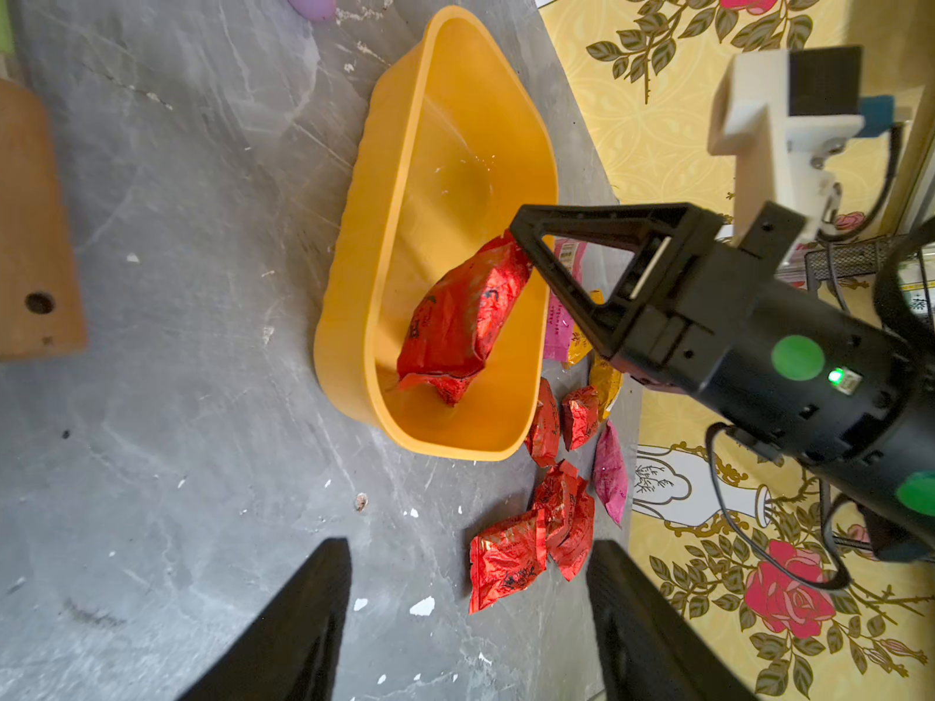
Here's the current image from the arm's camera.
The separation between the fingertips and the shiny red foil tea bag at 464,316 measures 4.9 in.
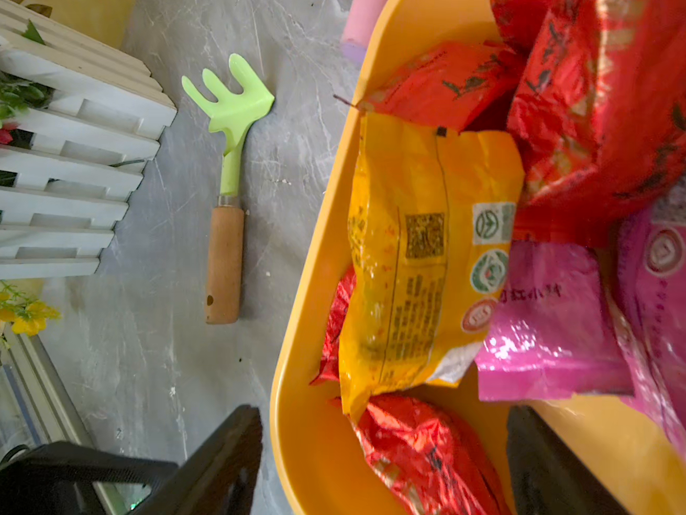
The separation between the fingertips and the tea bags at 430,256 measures 1.8 in.
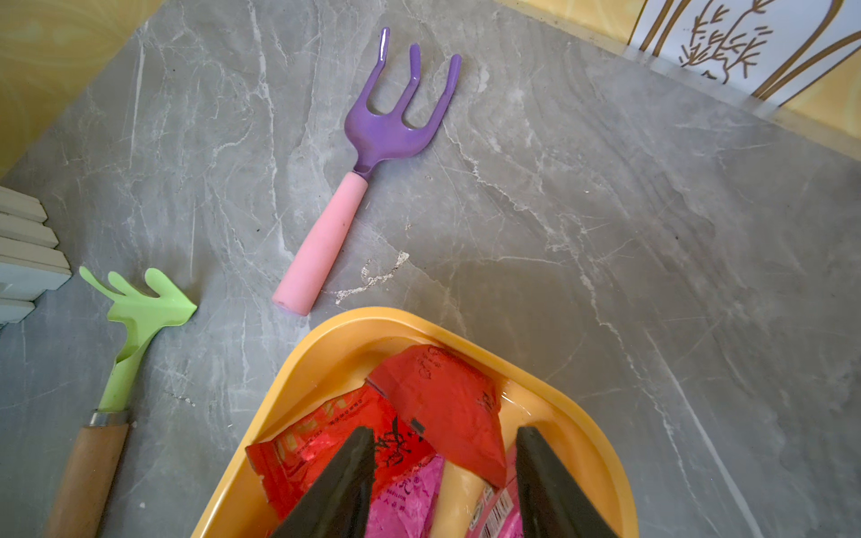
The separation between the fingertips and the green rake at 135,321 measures 10.4 in.
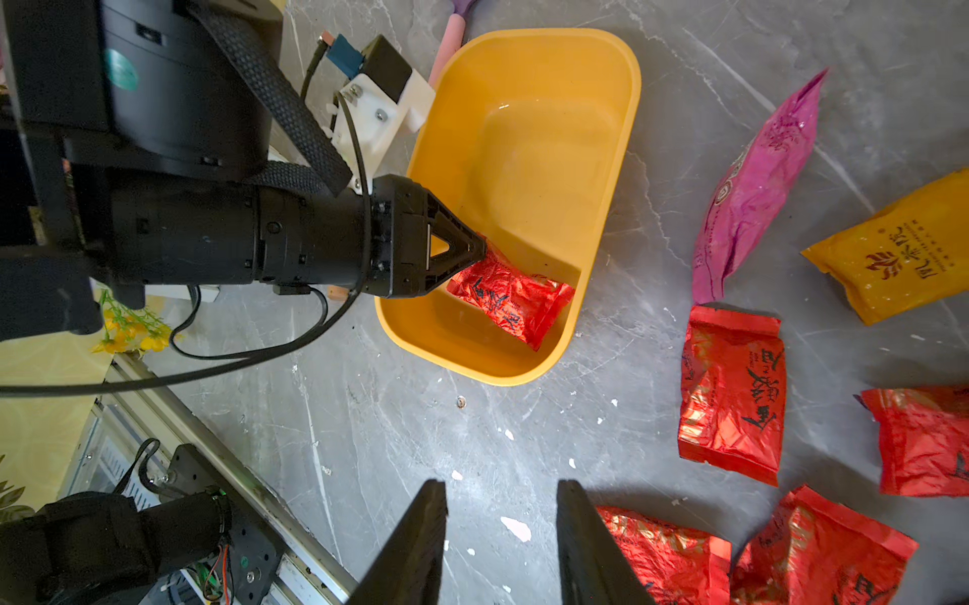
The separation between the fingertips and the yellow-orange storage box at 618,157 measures 8.0 in.
